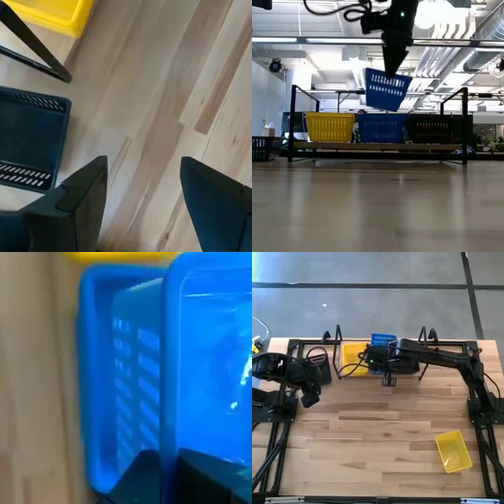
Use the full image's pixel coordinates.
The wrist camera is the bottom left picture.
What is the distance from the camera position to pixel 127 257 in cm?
26.7

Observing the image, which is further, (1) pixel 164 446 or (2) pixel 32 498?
(2) pixel 32 498

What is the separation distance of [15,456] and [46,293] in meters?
0.12

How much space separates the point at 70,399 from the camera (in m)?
0.30

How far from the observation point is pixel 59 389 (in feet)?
0.96

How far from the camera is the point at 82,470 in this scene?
305 millimetres

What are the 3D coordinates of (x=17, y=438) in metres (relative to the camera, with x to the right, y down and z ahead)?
(-0.081, 0.045, 0.281)

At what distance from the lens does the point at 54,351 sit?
0.949ft

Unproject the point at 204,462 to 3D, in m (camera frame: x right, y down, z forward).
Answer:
(0.018, 0.020, 0.087)

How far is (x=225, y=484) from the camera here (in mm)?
68

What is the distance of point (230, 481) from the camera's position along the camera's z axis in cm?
7.1

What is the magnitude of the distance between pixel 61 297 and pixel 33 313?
2.5cm

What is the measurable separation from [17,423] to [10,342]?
0.194ft

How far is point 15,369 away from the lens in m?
0.28

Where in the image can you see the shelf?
(103,364)

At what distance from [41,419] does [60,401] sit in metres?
0.02
